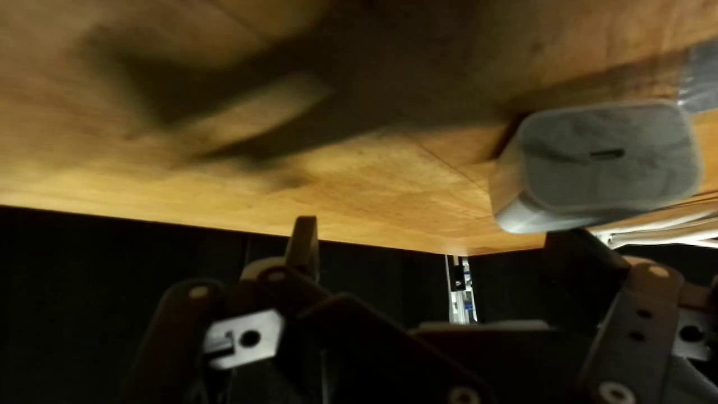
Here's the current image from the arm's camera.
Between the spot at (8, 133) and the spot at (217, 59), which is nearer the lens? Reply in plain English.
That's the spot at (217, 59).
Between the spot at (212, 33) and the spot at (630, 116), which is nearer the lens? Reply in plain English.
That's the spot at (212, 33).
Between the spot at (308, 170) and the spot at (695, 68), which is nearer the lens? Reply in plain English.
That's the spot at (695, 68).
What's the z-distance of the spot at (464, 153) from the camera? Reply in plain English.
It's about 0.14 m away.
